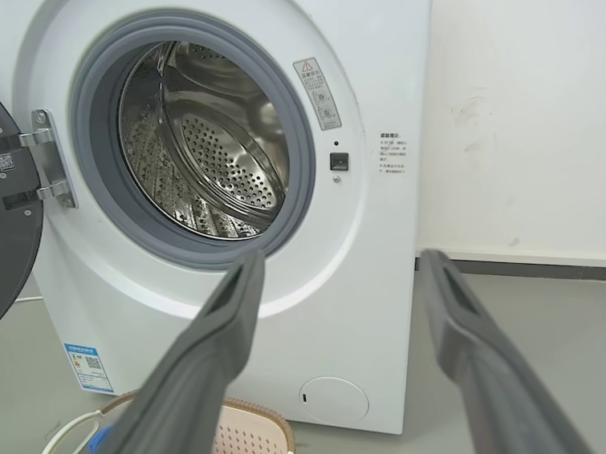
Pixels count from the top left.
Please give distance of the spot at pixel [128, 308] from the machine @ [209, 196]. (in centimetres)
38.0 cm
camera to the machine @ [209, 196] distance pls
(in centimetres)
96.6 cm
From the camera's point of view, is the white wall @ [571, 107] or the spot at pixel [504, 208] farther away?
the spot at pixel [504, 208]
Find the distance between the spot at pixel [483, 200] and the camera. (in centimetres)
102.2 cm
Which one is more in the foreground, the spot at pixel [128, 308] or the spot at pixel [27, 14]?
the spot at pixel [27, 14]
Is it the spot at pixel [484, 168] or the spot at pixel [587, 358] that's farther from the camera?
the spot at pixel [484, 168]
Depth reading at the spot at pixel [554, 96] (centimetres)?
88.4 cm
